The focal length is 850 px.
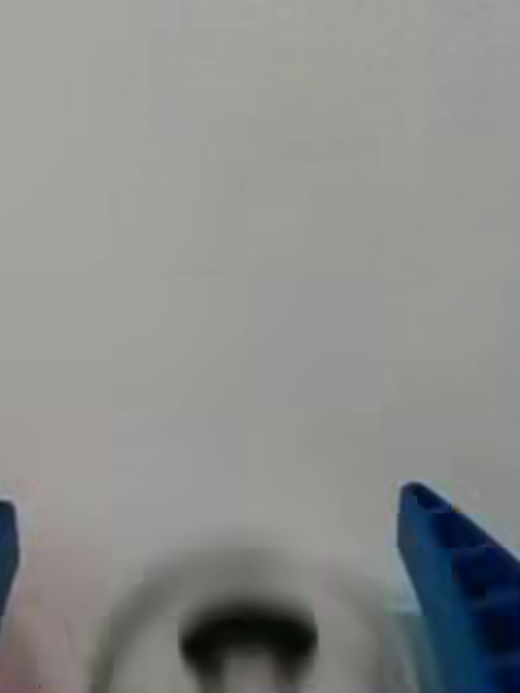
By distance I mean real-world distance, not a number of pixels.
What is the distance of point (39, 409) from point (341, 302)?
12.9 cm

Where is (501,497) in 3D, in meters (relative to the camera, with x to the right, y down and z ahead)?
(0.062, 0.038, 0.224)

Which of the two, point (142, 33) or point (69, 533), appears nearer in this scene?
point (142, 33)

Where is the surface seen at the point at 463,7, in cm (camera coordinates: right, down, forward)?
(4.0, -6.7, 16.4)

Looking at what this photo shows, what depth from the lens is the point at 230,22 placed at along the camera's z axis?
18.6 centimetres

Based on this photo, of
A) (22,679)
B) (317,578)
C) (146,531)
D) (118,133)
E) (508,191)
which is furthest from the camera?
(22,679)

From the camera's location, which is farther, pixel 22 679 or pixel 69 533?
pixel 22 679

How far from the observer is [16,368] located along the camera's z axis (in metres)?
0.286

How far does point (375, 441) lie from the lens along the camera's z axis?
232 millimetres

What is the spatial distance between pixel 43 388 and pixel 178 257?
85 mm

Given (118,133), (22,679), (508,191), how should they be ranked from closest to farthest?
(508,191) → (118,133) → (22,679)

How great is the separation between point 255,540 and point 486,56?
0.551ft

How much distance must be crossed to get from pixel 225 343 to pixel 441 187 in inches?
3.12

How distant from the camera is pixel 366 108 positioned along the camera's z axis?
0.183 meters

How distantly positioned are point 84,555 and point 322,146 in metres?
0.201

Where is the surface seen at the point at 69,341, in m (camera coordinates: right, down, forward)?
(-0.061, -0.002, 0.267)

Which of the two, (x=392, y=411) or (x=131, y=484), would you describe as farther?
(x=131, y=484)

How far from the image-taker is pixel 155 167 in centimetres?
21.7

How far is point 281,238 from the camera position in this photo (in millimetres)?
211

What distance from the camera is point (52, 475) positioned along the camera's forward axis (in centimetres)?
30.9

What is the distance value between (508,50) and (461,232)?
0.135 ft

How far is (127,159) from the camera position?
219 mm

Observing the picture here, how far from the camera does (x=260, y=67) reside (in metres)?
0.189
